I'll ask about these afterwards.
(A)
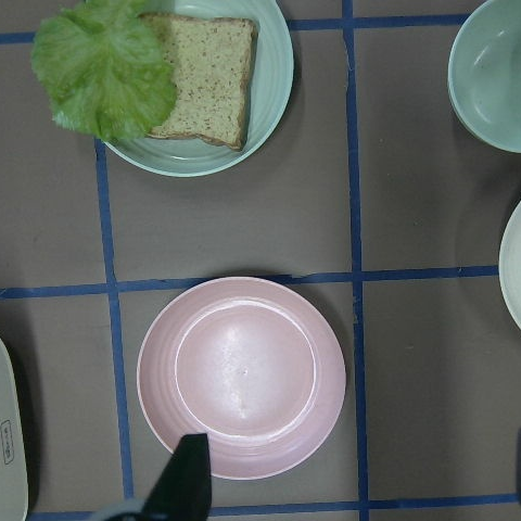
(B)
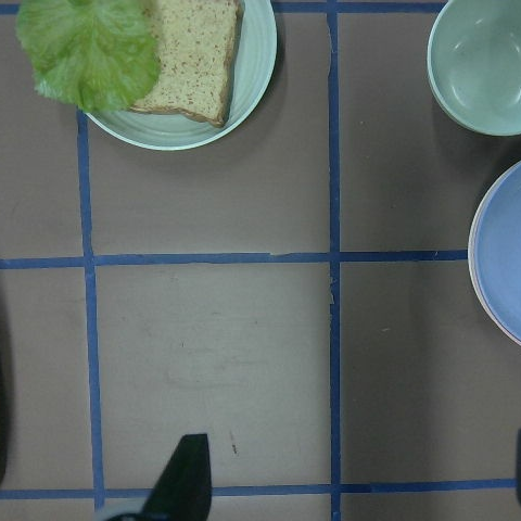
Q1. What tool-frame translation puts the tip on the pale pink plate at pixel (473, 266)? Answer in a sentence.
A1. The pale pink plate at pixel (473, 266) is 129 millimeters right, 18 millimeters up and 319 millimeters forward.

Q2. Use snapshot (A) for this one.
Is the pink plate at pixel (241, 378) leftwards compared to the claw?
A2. yes

